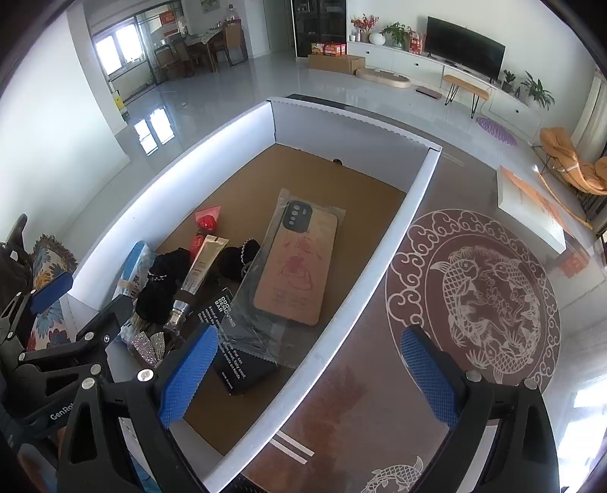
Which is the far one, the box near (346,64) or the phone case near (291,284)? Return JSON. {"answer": "box"}
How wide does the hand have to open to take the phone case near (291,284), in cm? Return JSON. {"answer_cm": 7.2}
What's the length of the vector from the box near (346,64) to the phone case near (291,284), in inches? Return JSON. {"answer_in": 118.5}
